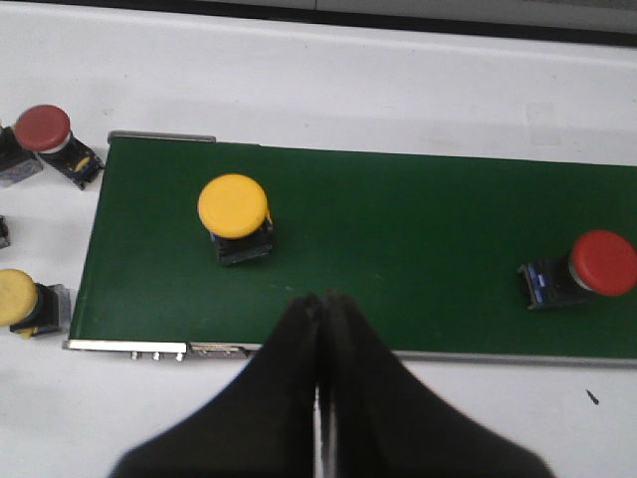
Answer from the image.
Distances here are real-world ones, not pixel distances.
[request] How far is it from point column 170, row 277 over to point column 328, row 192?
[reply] 12.5 centimetres.
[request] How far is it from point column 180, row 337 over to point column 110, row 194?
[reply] 11.3 centimetres.
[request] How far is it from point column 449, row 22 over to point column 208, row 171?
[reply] 30.3 centimetres.
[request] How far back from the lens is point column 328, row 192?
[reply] 35.7 centimetres.
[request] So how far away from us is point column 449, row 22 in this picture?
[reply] 49.7 centimetres.
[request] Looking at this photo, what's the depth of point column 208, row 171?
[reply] 35.5 centimetres.
